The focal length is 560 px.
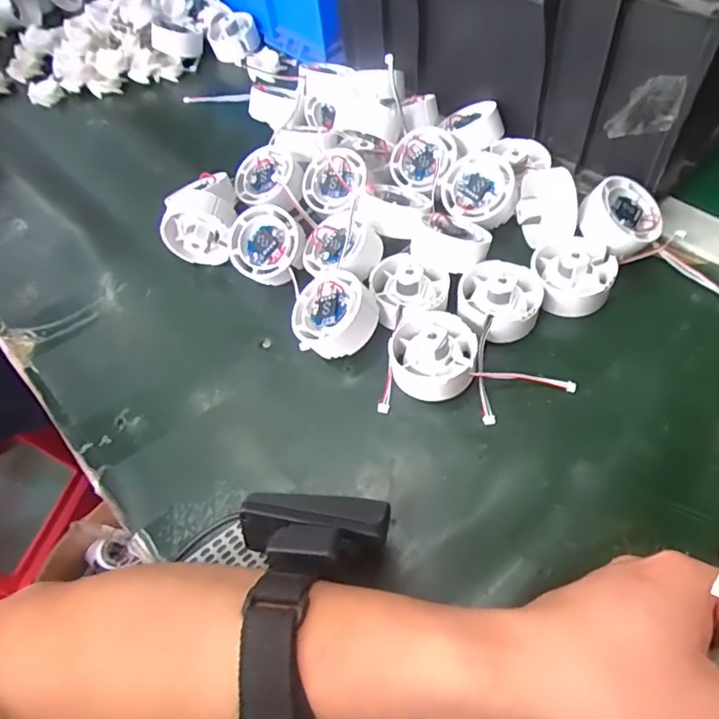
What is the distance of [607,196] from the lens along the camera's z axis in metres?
0.388

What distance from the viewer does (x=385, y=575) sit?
0.263 metres

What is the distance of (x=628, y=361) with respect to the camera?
0.354m

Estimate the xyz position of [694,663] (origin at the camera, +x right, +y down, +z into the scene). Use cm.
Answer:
(11.5, 10.4, 19.1)

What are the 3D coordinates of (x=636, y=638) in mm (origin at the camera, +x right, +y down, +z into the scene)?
(98, 98, 196)

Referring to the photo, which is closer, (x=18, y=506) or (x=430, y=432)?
(x=430, y=432)

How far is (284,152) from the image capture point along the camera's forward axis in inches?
17.92

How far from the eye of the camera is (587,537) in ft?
0.959

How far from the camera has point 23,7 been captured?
710mm

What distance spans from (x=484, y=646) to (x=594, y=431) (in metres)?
0.168

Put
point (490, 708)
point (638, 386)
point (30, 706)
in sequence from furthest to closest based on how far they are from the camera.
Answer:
point (638, 386)
point (30, 706)
point (490, 708)

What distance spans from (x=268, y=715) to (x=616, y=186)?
384 mm

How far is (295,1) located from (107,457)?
471 mm

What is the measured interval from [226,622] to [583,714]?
0.438 ft

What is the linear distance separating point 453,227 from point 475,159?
6.4cm

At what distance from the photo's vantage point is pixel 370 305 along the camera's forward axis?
35.8cm

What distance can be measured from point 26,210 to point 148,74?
19.6 cm

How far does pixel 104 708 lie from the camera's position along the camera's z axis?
221 millimetres

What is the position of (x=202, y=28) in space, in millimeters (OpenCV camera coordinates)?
(-177, -374, 628)

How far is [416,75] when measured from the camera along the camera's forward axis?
50.7cm

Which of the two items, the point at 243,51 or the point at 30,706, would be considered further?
the point at 243,51

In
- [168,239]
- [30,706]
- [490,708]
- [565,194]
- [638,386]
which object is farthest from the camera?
[168,239]
